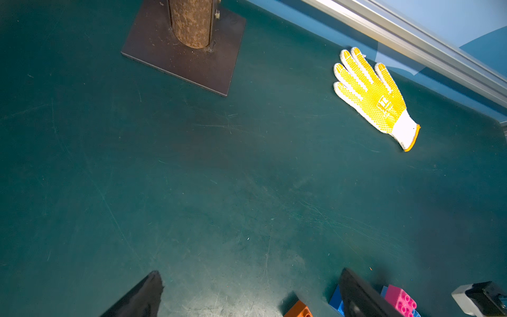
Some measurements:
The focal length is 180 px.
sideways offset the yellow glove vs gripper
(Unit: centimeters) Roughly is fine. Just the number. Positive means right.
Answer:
+23
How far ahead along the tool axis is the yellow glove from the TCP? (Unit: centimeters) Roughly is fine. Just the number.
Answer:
32
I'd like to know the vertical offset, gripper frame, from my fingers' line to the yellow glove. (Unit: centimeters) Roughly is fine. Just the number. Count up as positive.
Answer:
+5
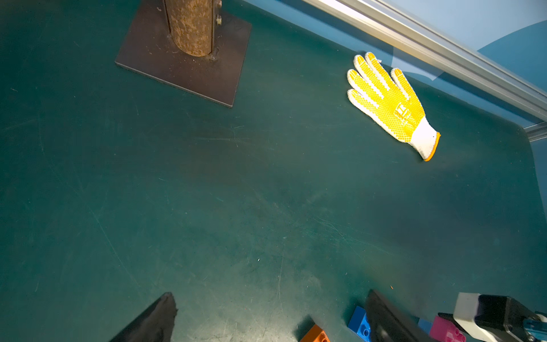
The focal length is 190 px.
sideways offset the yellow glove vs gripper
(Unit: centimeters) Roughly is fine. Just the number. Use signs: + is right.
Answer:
+23
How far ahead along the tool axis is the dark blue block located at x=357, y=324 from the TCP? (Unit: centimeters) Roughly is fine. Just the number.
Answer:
8
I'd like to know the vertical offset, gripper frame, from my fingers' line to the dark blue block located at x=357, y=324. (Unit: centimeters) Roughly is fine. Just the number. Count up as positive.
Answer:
-19
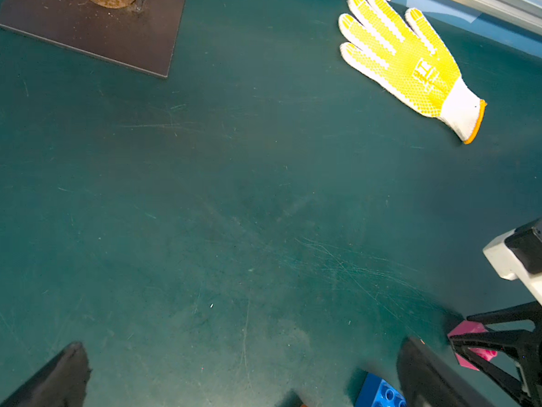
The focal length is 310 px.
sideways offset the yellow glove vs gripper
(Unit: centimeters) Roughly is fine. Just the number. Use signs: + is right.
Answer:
+20
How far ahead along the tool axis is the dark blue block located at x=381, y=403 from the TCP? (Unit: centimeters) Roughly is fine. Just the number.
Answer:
9
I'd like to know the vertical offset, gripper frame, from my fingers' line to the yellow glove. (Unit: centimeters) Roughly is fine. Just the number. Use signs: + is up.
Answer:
+2
